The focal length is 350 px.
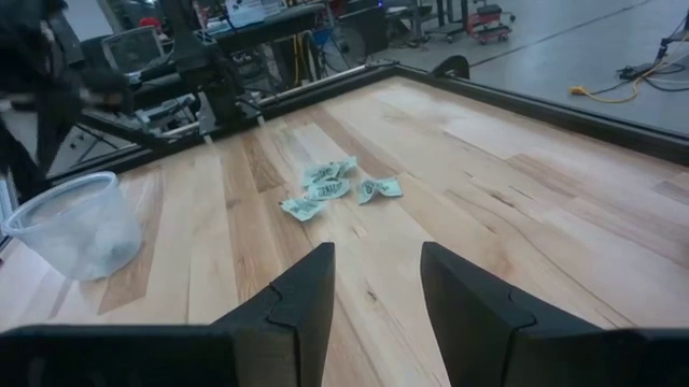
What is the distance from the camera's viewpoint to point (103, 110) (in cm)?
38.5

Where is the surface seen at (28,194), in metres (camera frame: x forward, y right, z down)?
(0.597, -0.548, -0.002)

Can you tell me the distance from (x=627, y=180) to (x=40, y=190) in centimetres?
85.8

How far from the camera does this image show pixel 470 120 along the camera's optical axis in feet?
1.620

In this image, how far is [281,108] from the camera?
0.719m

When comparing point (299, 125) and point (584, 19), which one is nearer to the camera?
point (299, 125)

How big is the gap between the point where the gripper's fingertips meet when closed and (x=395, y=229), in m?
0.230

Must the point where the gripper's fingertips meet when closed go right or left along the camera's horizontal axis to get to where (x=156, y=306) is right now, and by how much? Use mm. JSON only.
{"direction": "left", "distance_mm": 185}

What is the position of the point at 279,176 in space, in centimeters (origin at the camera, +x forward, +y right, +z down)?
(48.4, -9.1, -2.6)

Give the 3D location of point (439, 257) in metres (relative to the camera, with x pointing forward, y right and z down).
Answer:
(0.092, 0.025, 0.016)

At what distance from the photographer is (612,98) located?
7.547 ft

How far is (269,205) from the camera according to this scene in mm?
424

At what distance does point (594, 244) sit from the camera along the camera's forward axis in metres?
0.270

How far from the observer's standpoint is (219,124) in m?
0.684

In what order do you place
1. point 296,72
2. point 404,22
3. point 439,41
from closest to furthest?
point 296,72 → point 439,41 → point 404,22

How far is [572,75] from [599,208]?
10.076 feet

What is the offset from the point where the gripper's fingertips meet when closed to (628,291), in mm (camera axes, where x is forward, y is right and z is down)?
(123, 180, 47)

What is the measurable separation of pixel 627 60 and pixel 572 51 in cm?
56.7

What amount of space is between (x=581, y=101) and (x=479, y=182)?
257.3 centimetres

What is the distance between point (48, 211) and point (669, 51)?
3813mm

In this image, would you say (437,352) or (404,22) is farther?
(404,22)

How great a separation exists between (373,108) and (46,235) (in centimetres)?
49.3

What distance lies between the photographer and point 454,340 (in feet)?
0.267

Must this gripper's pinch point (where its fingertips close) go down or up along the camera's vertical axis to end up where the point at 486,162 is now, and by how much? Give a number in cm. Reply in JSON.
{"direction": "up", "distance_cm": 5.6}

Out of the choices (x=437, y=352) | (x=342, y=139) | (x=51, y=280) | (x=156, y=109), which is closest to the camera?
(x=437, y=352)

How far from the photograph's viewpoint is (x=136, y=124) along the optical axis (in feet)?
2.121
